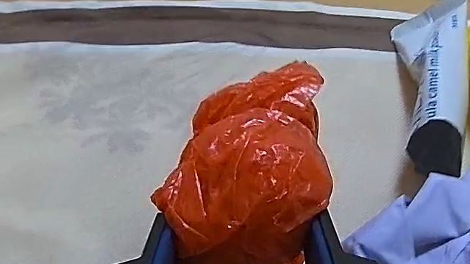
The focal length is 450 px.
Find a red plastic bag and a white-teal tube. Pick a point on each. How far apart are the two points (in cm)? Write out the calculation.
Red plastic bag: at (248, 182), depth ≈ 10.6 cm
White-teal tube: at (428, 43), depth ≈ 17.7 cm
Offset in the image plane ≈ 9.0 cm
Depth offset = 17.7 - 10.6 = 7.1 cm
Straight-line distance = √(offset in the image plane² + depth offset²) = √(9.0² + 7.1²) = 11.5 cm
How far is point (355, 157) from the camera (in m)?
0.166
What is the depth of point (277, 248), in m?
0.109
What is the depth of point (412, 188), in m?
0.159
